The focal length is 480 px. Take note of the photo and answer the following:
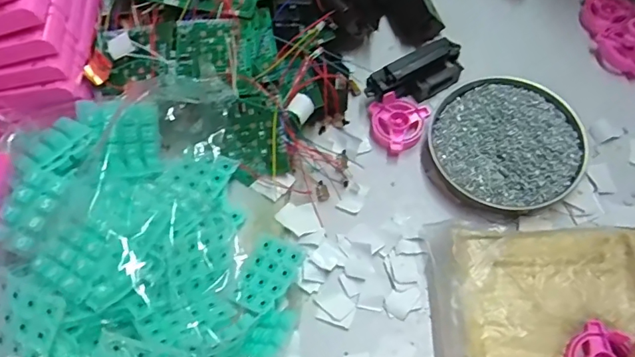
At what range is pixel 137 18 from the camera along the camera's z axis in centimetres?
45.6

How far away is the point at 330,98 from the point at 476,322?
0.230 metres

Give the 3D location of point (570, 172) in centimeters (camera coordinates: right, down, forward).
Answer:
(22.0, -0.5, 40.3)

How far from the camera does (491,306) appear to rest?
35.3 centimetres

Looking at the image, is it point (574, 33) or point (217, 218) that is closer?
point (217, 218)

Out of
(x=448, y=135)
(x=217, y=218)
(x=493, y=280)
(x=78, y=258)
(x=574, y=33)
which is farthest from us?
(x=574, y=33)

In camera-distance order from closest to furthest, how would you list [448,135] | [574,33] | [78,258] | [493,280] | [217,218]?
[78,258] → [493,280] → [217,218] → [448,135] → [574,33]

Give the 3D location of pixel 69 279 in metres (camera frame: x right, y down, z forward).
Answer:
(-0.160, 0.066, 0.323)

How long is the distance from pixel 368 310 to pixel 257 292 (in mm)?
90

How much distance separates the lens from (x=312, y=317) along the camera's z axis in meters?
0.384

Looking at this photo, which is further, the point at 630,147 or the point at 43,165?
the point at 630,147

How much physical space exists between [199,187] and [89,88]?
14.3 cm

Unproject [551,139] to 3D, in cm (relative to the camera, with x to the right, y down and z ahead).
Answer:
(21.2, -3.5, 42.1)

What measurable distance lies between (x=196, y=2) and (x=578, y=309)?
0.408 m

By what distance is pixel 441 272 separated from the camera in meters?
0.369

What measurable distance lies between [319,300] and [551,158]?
0.238 meters

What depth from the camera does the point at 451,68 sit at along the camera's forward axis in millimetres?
467

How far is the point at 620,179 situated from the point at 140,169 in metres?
0.421

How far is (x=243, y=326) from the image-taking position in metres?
0.333

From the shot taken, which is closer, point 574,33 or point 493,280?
point 493,280

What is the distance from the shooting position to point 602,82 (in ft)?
1.556

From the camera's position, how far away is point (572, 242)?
369 millimetres

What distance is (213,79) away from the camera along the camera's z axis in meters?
0.431
